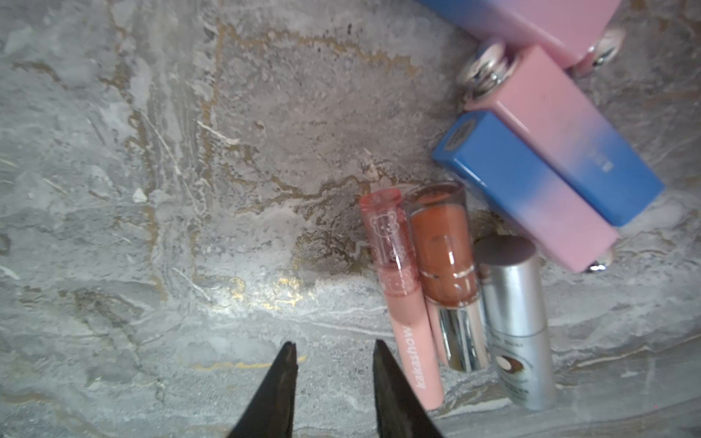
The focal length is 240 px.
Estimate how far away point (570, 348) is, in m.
0.132
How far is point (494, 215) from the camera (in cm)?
11.4
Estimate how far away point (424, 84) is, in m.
0.095
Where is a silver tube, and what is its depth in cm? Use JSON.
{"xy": [516, 315], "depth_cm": 10.5}
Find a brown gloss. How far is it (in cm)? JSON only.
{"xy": [444, 261], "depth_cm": 9.8}
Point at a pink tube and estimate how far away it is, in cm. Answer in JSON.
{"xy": [402, 288], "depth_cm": 10.4}
